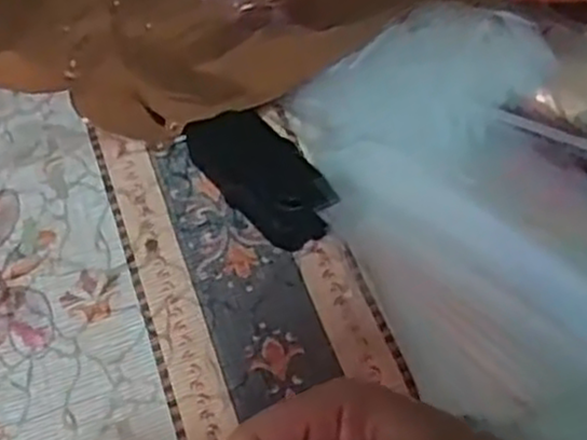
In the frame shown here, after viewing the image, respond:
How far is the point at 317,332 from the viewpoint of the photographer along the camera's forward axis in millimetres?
430

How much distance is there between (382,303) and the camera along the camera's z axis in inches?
17.12

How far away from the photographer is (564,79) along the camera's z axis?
1.694 feet

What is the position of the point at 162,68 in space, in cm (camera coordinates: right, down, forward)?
(-9.1, -10.3, 54.8)

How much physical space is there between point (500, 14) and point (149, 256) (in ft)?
0.888

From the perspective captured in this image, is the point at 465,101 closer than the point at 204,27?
Yes

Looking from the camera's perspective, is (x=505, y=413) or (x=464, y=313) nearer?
(x=505, y=413)

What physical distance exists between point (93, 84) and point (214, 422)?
0.265m

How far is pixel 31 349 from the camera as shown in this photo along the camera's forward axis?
1.415ft

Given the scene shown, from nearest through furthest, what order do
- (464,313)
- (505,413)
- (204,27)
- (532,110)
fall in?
(505,413) → (464,313) → (532,110) → (204,27)

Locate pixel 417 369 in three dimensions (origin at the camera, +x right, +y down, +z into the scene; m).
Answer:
(0.064, 0.079, 0.400)

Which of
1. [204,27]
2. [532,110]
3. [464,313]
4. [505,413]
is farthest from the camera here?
[204,27]

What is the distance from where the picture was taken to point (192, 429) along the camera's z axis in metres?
0.398

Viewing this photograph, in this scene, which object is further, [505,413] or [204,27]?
[204,27]

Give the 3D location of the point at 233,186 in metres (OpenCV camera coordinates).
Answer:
(-0.038, -0.020, 0.489)

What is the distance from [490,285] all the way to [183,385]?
0.568 ft

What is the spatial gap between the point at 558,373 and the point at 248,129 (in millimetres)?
241

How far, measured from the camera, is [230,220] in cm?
47.9

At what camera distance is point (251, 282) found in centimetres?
45.3

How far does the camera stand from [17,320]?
1.455 ft

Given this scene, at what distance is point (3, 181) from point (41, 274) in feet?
0.250

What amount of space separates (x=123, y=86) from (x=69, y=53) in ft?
0.179

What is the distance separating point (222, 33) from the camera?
56.3 cm
